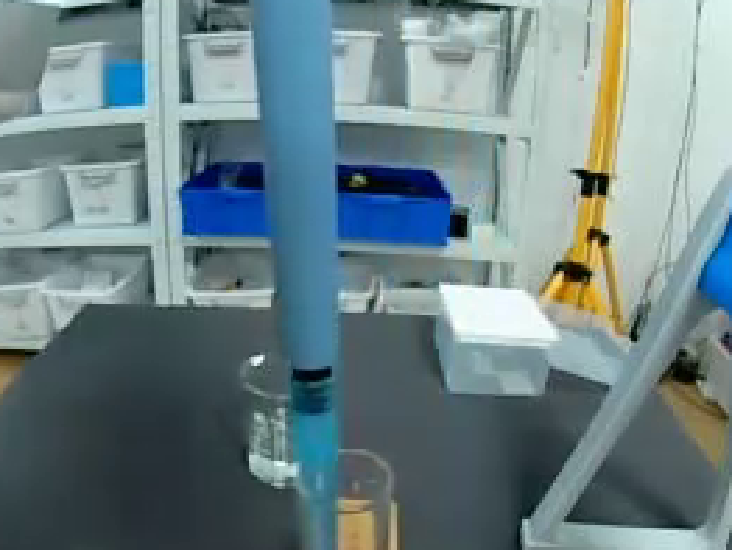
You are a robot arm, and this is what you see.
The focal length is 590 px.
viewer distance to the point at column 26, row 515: 1ft.
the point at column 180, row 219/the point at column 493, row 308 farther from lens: The point at column 180, row 219.
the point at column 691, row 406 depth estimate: 7ft.
